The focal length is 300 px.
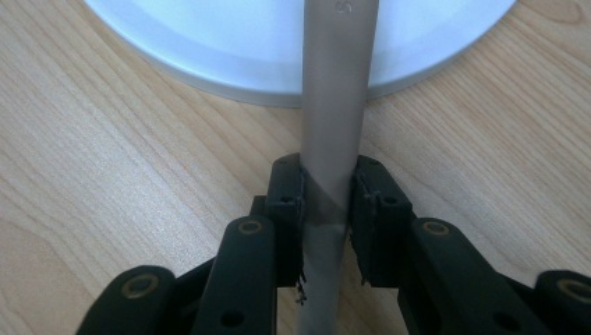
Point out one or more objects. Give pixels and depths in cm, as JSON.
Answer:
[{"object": "flat grey metal handle", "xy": [336, 105], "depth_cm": 7.4}]

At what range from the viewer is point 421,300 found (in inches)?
2.66

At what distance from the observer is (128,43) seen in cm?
11.1

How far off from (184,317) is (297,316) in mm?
38

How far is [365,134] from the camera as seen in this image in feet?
0.38

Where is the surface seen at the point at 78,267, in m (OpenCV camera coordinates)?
(-0.077, 0.036, 0.107)

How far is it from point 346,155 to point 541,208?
8.9 centimetres

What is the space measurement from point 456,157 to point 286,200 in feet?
0.25

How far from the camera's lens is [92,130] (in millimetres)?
114

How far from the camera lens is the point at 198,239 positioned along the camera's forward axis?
109 mm

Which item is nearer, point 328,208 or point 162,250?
point 328,208

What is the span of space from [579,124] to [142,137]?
0.560 ft

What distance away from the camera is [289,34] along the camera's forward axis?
0.369ft

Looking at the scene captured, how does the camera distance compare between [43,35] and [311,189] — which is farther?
[43,35]

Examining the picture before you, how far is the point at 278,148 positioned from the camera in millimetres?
115

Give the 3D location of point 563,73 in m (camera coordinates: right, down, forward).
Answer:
(0.110, -0.038, 0.123)

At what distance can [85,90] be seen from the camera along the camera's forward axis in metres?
0.12

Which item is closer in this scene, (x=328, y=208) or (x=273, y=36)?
(x=328, y=208)
